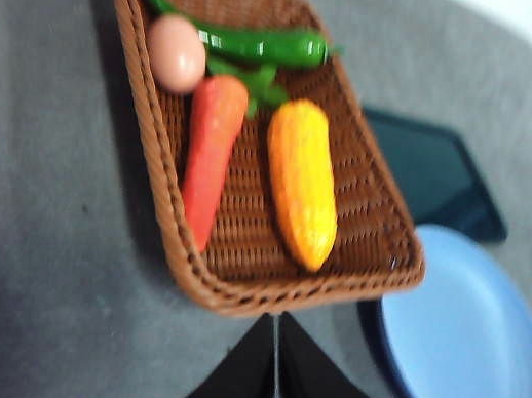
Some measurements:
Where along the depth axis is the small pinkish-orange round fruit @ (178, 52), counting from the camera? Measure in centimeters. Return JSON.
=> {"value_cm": 32.9}
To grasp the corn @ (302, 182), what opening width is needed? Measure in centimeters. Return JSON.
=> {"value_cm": 4.6}
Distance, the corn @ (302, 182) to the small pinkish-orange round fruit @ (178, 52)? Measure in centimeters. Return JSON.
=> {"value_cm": 12.6}
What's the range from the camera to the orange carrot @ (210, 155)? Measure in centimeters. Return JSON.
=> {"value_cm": 30.7}
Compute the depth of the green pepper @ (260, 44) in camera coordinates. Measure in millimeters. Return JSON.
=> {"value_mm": 393}
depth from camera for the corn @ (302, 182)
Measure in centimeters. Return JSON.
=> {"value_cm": 32.6}
